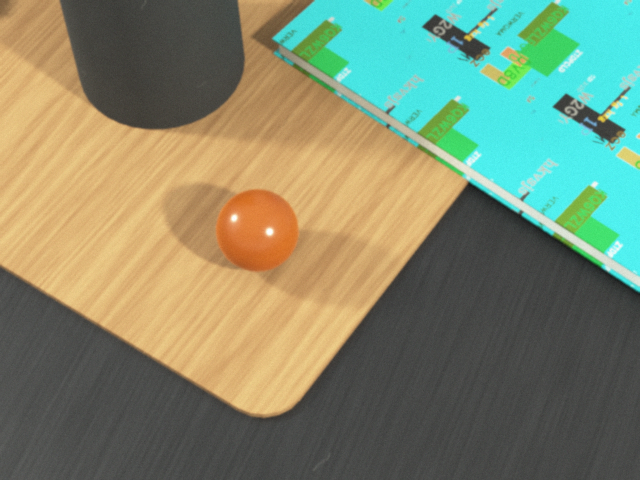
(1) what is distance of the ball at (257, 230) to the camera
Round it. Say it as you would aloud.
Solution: Fifty-nine centimetres
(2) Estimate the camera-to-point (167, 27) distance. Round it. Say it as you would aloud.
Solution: Sixty centimetres
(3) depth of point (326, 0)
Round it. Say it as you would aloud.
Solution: Sixty-seven centimetres
